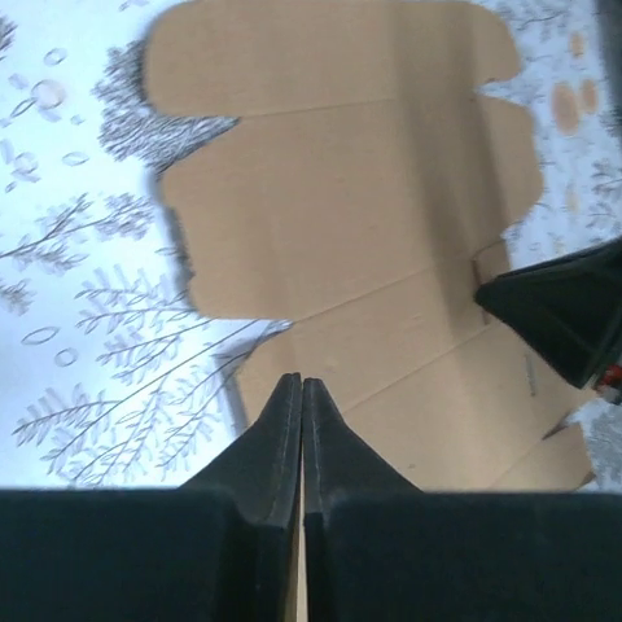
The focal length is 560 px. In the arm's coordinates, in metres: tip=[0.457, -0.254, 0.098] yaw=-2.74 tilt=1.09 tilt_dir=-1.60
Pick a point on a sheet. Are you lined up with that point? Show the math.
Sheet: pixel (344, 170)
Going straight down, the gripper lands at: (168, 376)
Gap right in the image ≈ 0.085 m
Gap up in the image ≈ 0.098 m
Image right, in the arm's axes = (cos(yaw), sin(yaw)) = (cos(-2.74), sin(-2.74)) = (-0.920, -0.391)
Image up, in the arm's axes = (-sin(yaw), cos(yaw)) = (0.391, -0.920)
Move = gap right · image right + gap up · image up = 0.085 · (-0.920, -0.391) + 0.098 · (0.391, -0.920) = (-0.040, -0.123) m
Target = tip + move = (0.457, -0.254) + (-0.040, -0.123) = (0.417, -0.377) m
Distance to move = √((-0.040)² + (-0.123)²) = 0.129 m
Lined up (within 0.02 m)? 0.129 ≥ 0.02, so no
